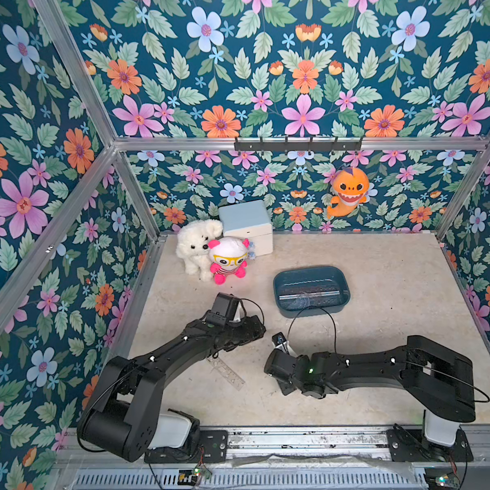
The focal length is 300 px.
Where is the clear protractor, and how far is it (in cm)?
(305, 303), 100.7 cm
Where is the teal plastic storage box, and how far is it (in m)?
(301, 291), 1.041 m
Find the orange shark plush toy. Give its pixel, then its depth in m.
(350, 185), 0.983 m
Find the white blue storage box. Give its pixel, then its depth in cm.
(250, 221), 104.5 cm
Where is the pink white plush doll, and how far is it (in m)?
(230, 254), 0.957 m
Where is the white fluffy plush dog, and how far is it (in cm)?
(194, 238), 95.0 cm
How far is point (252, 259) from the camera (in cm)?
113.3
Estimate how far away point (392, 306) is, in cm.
101.4
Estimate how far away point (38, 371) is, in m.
0.703
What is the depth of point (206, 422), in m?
0.795
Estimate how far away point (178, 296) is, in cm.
104.7
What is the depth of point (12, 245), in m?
0.634
